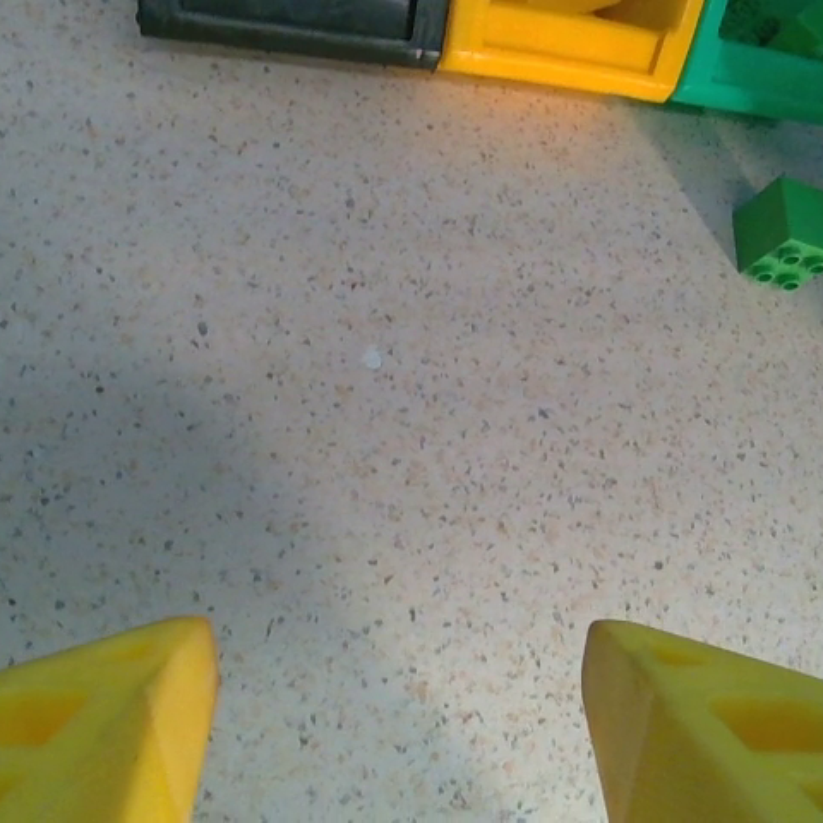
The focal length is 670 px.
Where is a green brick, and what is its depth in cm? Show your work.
Position in the image: (787, 227)
Opposite edges: (781, 177), (793, 288)
Apparent span = sqrt((793 - 781)^2 + (288 - 177)^2) = 112 px
Real span: about 5.4 cm
Depth = focal length * real span / apparent span = 670 * 5.4 / 112 = 32.3 cm
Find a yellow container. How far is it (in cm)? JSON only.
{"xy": [626, 47], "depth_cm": 30.2}
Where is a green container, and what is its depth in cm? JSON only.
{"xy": [744, 67], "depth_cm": 32.4}
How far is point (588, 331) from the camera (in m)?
0.292
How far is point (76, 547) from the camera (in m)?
0.204
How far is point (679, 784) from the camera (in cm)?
6.4
